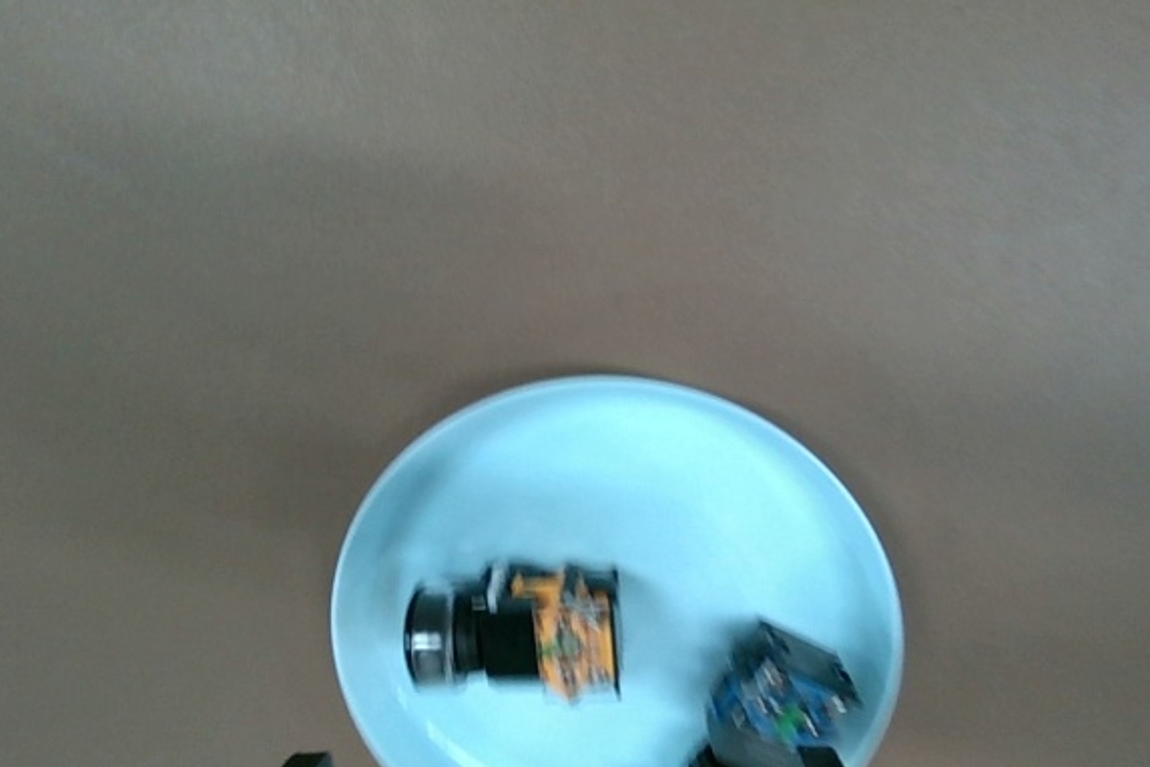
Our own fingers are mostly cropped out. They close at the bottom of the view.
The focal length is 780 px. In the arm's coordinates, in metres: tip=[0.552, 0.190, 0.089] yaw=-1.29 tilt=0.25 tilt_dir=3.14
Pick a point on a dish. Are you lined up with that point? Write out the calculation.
Dish: at (613, 480)
Where the gripper would land: (604, 581)
Offset right in the picture ≈ 0.002 m
Offset up in the picture ≈ 0.029 m
Picture right, in the arm's axes = (cos(yaw), sin(yaw)) = (cos(-1.29), sin(-1.29)) = (0.277, -0.961)
Picture up, in the arm's axes = (-sin(yaw), cos(yaw)) = (0.961, 0.277)
Move = offset right × picture right + offset up × picture up = 0.002 × (0.277, -0.961) + 0.029 × (0.961, 0.277) = (0.028, 0.006) m
Target = tip + move = (0.552, 0.190) + (0.028, 0.006) = (0.580, 0.196) m
Length of the move = √(0.028² + 0.006²) = 0.029 m
Lined up (within 0.02 m)? 0.029 ≥ 0.02, so no
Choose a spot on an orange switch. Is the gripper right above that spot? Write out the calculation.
Orange switch: at (530, 631)
Where the gripper would land: (604, 581)
Offset right in the picture ≈ -0.022 m
Offset up in the picture ≈ -0.011 m
Picture right, in the arm's axes = (cos(yaw), sin(yaw)) = (cos(-1.29), sin(-1.29)) = (0.277, -0.961)
Picture up, in the arm's axes = (-sin(yaw), cos(yaw)) = (0.961, 0.277)
Move = offset right × picture right + offset up × picture up = -0.022 × (0.277, -0.961) + (-0.011) × (0.961, 0.277) = (-0.017, 0.018) m
Target = tip + move = (0.552, 0.190) + (-0.017, 0.018) = (0.535, 0.208) m
Length of the move = √((-0.017)² + 0.018²) = 0.025 m
Lined up (within 0.02 m)? 0.025 ≥ 0.02, so no
